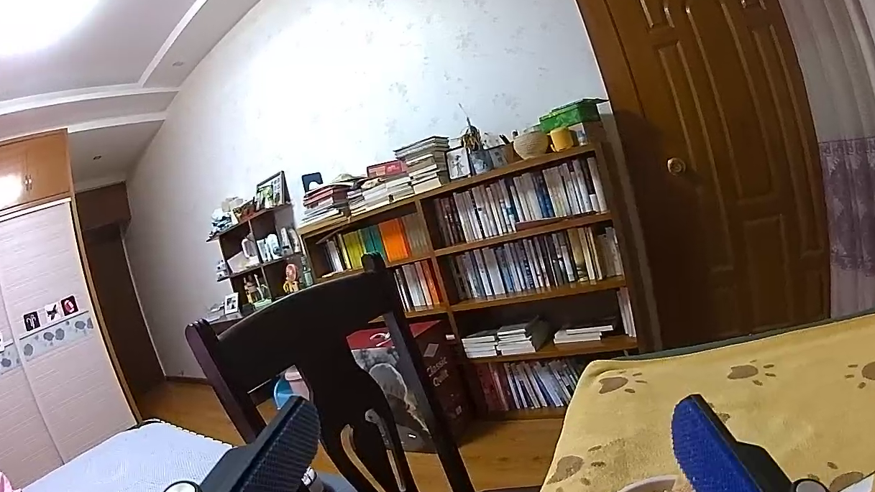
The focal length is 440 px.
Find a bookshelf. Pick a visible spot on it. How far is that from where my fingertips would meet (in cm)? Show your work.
Where the fingertips would meet: pixel (491, 392), depth ≈ 13.1 cm
Bookshelf: pixel (514, 245), depth ≈ 185.9 cm
Forward = object depth − fingertip depth = 185.9 − 13.1 = 172.8 cm
Right of the fingertips ≈ 9.5 cm
Down from the fingertips ≈ -16.7 cm
Total distance = √(forward² + right² + down²) = √(172.8² + 9.5² + (-16.7)²) = 173.9 cm
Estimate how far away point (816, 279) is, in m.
1.493
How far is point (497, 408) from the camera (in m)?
2.052
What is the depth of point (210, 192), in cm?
305.0
